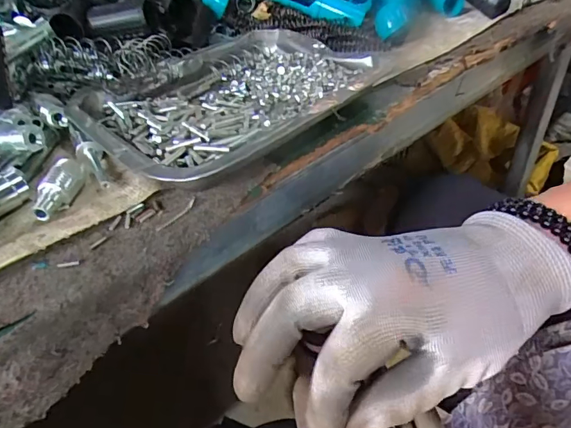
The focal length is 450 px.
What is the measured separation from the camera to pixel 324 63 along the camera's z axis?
436 mm

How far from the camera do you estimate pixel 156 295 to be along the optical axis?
28.4 cm

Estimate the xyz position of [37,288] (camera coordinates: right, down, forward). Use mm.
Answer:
(-142, 43, 256)

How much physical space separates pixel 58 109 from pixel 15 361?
216mm

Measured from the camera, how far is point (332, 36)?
508 millimetres

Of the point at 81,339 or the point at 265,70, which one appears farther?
the point at 265,70

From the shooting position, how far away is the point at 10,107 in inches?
13.77

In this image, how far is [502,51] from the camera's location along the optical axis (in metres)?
0.525

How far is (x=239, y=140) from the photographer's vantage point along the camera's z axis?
33.2cm

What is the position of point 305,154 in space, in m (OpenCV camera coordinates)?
(0.016, -0.047, 0.356)

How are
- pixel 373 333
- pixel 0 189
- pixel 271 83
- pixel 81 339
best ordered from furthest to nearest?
1. pixel 271 83
2. pixel 0 189
3. pixel 81 339
4. pixel 373 333

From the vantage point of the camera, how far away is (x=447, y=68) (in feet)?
1.535

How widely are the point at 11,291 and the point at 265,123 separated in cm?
21.3

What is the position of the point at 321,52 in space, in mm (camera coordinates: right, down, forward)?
(37, -164, 452)

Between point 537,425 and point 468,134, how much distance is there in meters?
0.781

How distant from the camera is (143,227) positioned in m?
0.291

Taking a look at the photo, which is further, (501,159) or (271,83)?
(501,159)

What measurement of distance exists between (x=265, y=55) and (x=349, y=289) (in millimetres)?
348

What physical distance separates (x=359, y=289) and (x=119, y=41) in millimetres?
370

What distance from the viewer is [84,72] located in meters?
0.428

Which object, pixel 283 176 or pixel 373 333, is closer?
pixel 373 333

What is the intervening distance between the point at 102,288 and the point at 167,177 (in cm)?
7.7

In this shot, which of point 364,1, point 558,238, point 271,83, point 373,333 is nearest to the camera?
point 373,333
